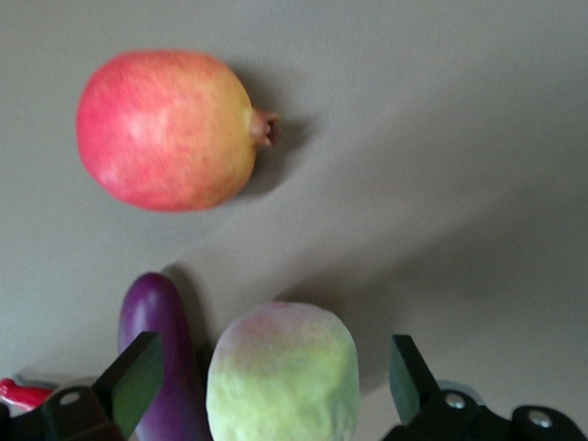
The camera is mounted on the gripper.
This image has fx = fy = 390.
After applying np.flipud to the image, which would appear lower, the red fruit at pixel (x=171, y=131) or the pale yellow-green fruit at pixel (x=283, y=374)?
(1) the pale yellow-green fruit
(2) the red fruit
2
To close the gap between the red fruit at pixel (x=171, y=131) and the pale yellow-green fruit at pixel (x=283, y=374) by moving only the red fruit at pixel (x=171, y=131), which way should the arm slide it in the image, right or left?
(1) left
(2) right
2
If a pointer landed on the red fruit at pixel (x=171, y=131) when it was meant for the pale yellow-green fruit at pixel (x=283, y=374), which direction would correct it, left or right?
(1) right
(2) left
1
